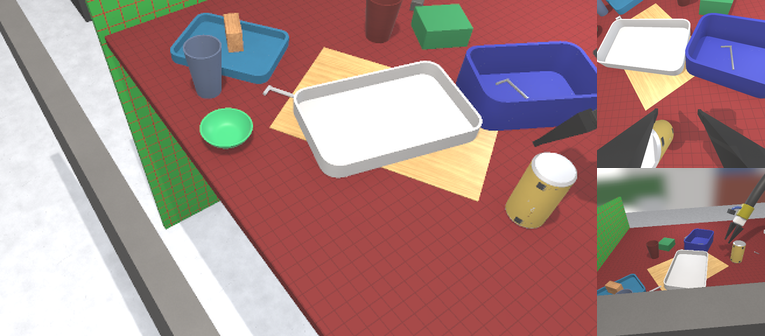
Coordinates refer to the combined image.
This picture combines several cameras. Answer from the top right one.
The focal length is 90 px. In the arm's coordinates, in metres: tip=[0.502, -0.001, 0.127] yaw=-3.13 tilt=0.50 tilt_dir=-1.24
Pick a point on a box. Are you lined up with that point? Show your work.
Box: pixel (715, 6)
Spot straight below the gripper: (682, 112)
Error right in the picture ≈ 0.122 m
Error up in the picture ≈ 0.349 m
Picture right, in the arm's axes = (cos(yaw), sin(yaw)) = (cos(-3.13), sin(-3.13)) = (-1.000, -0.012)
Picture up, in the arm's axes = (-sin(yaw), cos(yaw)) = (0.012, -1.000)
Move = error right × picture right + error up × picture up = 0.122 × (-1.000, -0.012) + 0.349 × (0.012, -1.000) = (-0.118, -0.350) m
Goal = tip + move = (0.502, -0.001) + (-0.118, -0.350) = (0.384, -0.351) m
Distance to move = √((-0.118)² + (-0.350)²) = 0.369 m
Lined up (within 0.02 m)? 0.369 ≥ 0.02, so no
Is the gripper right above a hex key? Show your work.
Hex key: pixel (731, 54)
Spot straight below the gripper: (682, 112)
Error right in the picture ≈ 0.152 m
Error up in the picture ≈ 0.169 m
Picture right, in the arm's axes = (cos(yaw), sin(yaw)) = (cos(-3.13), sin(-3.13)) = (-1.000, -0.012)
Picture up, in the arm's axes = (-sin(yaw), cos(yaw)) = (0.012, -1.000)
Move = error right × picture right + error up × picture up = 0.152 × (-1.000, -0.012) + 0.169 × (0.012, -1.000) = (-0.150, -0.171) m
Goal = tip + move = (0.502, -0.001) + (-0.150, -0.171) = (0.352, -0.172) m
Distance to move = √((-0.150)² + (-0.171)²) = 0.227 m
Lined up (within 0.02 m)? 0.227 ≥ 0.02, so no
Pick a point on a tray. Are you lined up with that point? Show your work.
Tray: pixel (646, 45)
Spot straight below the gripper: (682, 112)
Error right in the picture ≈ -0.132 m
Error up in the picture ≈ 0.240 m
Picture right, in the arm's axes = (cos(yaw), sin(yaw)) = (cos(-3.13), sin(-3.13)) = (-1.000, -0.012)
Picture up, in the arm's axes = (-sin(yaw), cos(yaw)) = (0.012, -1.000)
Move = error right × picture right + error up × picture up = -0.132 × (-1.000, -0.012) + 0.240 × (0.012, -1.000) = (0.135, -0.238) m
Goal = tip + move = (0.502, -0.001) + (0.135, -0.238) = (0.637, -0.239) m
Distance to move = √(0.135² + (-0.238)²) = 0.274 m
Lined up (within 0.02 m)? 0.274 ≥ 0.02, so no
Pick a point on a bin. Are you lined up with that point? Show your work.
Bin: pixel (748, 52)
Spot straight below the gripper: (682, 112)
Error right in the picture ≈ 0.203 m
Error up in the picture ≈ 0.175 m
Picture right, in the arm's axes = (cos(yaw), sin(yaw)) = (cos(-3.13), sin(-3.13)) = (-1.000, -0.012)
Picture up, in the arm's axes = (-sin(yaw), cos(yaw)) = (0.012, -1.000)
Move = error right × picture right + error up × picture up = 0.203 × (-1.000, -0.012) + 0.175 × (0.012, -1.000) = (-0.201, -0.177) m
Goal = tip + move = (0.502, -0.001) + (-0.201, -0.177) = (0.301, -0.178) m
Distance to move = √((-0.201)² + (-0.177)²) = 0.268 m
Lined up (within 0.02 m)? 0.268 ≥ 0.02, so no
